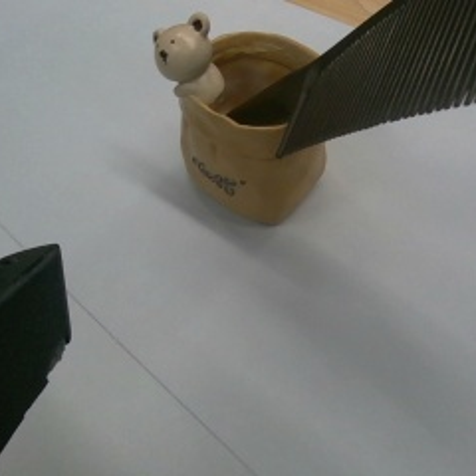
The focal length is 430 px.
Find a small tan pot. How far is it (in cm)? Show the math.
Location: (258, 183)
Edges: (252, 32), (252, 219)
Span in the image = 219 - 32 = 187 px
Real span ≈ 9.9 cm
Distance from the camera = focal length · real span / span in the image = 430 · 9.9 / 187 = 22.8 cm
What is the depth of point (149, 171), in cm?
28.4
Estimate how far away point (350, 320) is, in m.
0.219
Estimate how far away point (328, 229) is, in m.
0.250
